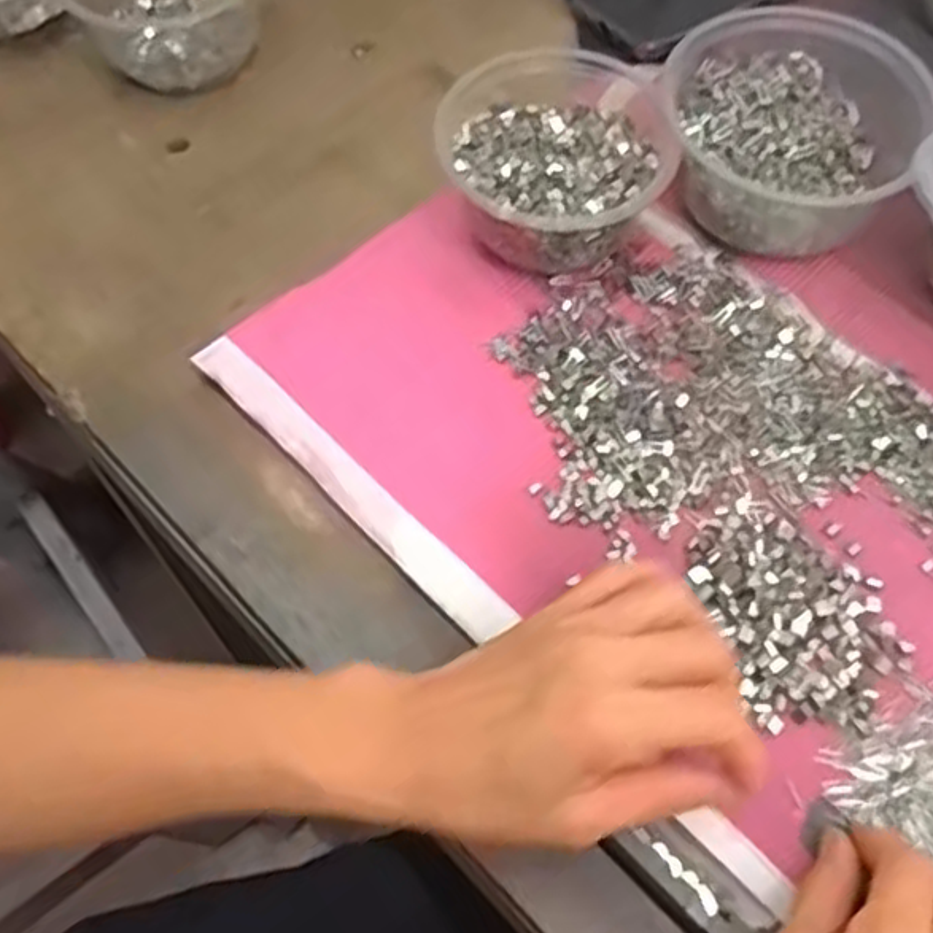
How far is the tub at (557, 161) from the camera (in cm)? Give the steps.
Edges: (435, 152), (680, 152)
True span ≈ 12.5 cm
Span in pixels = 680 - 435 = 245 px
Focal length ≈ 990 px
Depth = focal length × true span / span in pixels = 990 × 12.5 / 245 = 50.5 cm
